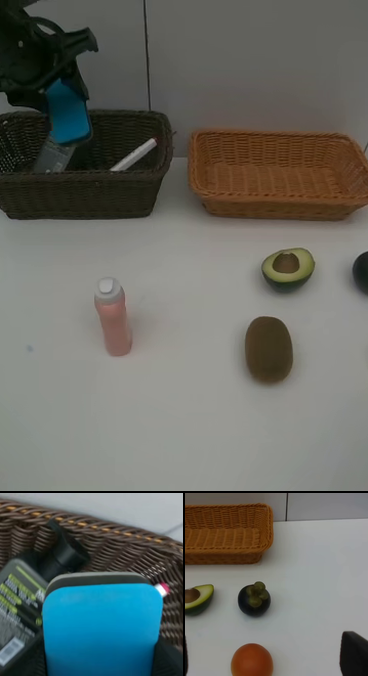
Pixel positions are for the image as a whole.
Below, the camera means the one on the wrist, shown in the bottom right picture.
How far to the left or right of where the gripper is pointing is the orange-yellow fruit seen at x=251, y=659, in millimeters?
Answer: left 11 millimeters
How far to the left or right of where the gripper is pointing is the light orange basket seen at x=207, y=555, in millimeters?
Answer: left 116 millimeters
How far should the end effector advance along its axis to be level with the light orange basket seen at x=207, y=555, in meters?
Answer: 0.417 meters
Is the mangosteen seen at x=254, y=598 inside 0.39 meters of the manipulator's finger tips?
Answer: yes
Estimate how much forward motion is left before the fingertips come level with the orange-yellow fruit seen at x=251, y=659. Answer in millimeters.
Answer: 168 millimeters
